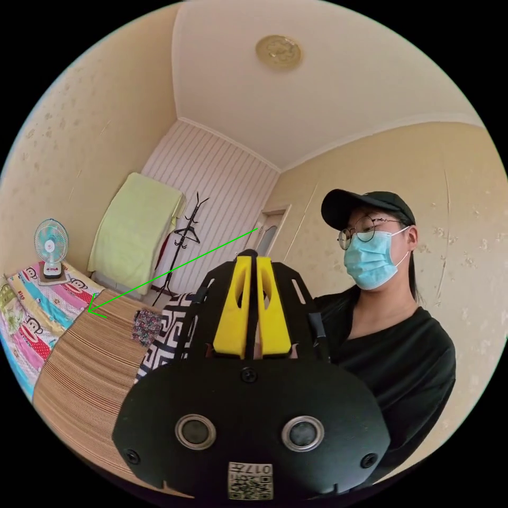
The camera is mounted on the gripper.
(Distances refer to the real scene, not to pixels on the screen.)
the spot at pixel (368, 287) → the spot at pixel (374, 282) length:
2.4 cm
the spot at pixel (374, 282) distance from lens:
31.8 cm
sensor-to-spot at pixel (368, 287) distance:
33.5 cm
